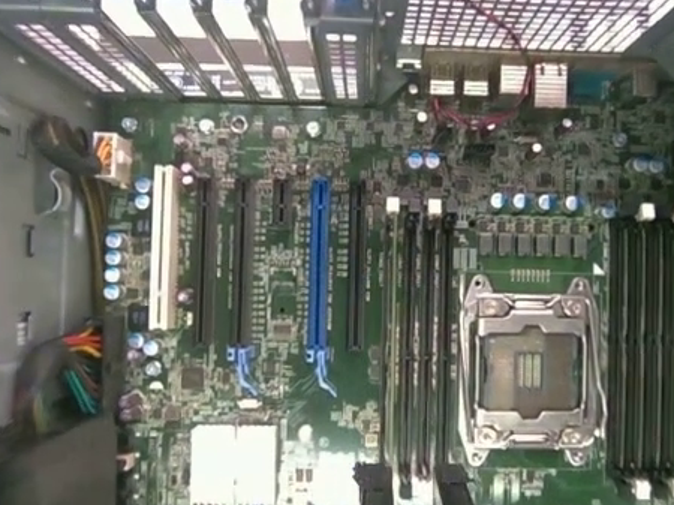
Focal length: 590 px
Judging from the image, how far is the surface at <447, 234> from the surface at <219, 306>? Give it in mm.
Around 130 millimetres.
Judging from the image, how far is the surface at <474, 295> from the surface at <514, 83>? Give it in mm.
Around 113 millimetres.
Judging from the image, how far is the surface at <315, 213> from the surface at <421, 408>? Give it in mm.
Around 120 millimetres.
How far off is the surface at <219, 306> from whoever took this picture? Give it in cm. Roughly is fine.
33 centimetres, roughly.
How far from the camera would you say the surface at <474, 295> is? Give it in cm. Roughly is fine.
The camera is 32 centimetres from the surface at <474, 295>.
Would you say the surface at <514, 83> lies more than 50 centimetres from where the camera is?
no
